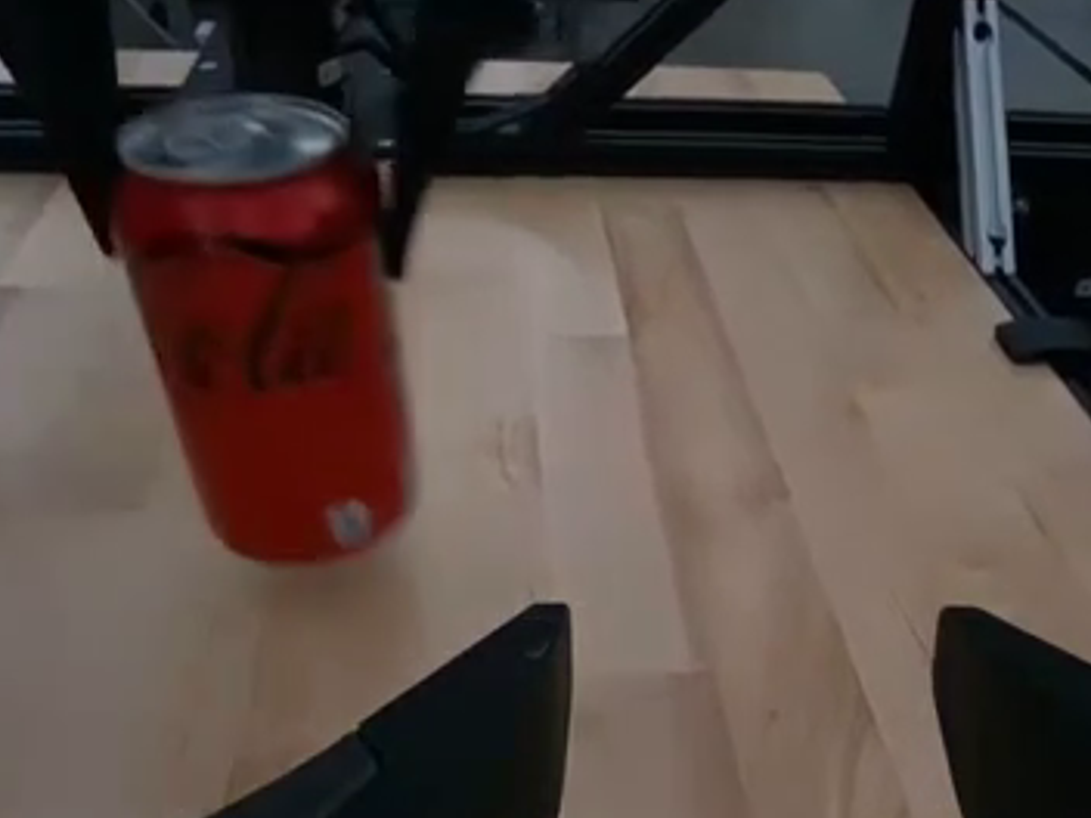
At full length, the red can measures close to 0.12 m.
For the red can, the width is 0.06 m.
By my estimate, the red can is 0.23 m from the camera.
